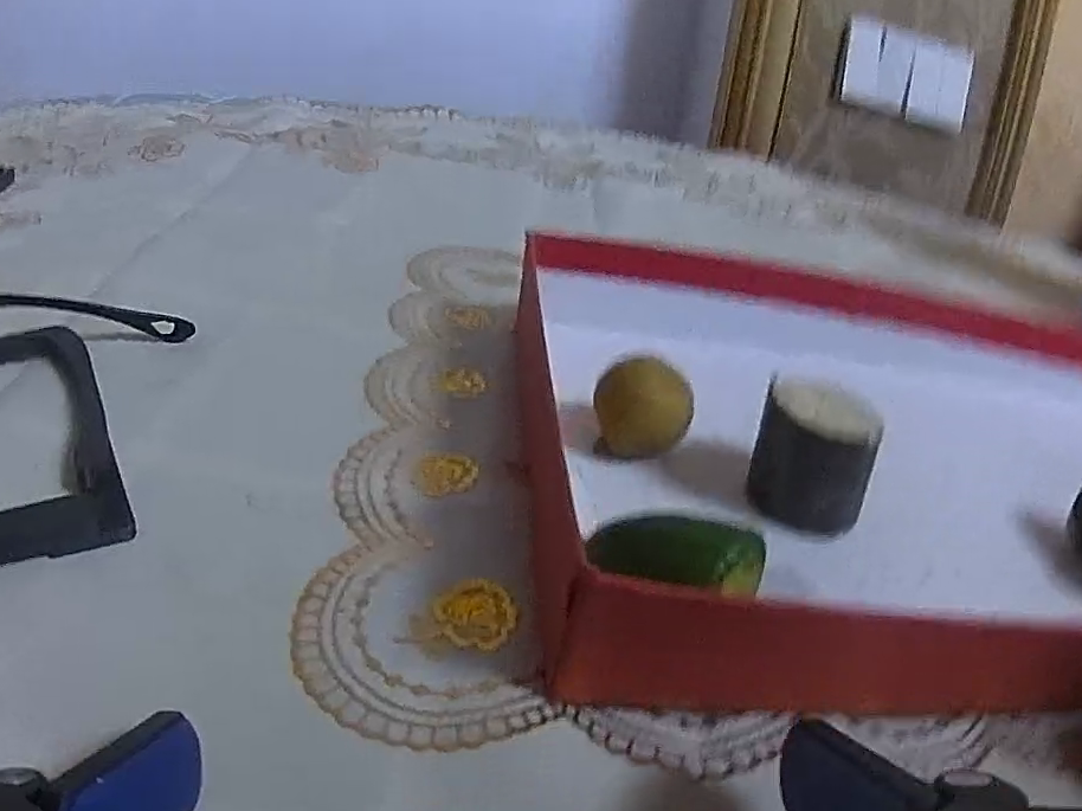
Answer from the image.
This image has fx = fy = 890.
After a 180-degree roll of the camera about its lens axis, is the dark cut cylinder at pixel (815, 454) pictured to the left or right of the tan round fruit at pixel (643, 406)? Left.
In a horizontally flipped copy of this photo, which side would the tan round fruit at pixel (643, 406) be on compared with the dark cut cylinder at pixel (815, 454), left or right? Right.
If the photo were rotated 360 degrees, which side would the red box at pixel (815, 652) end up on, right or left? Right.
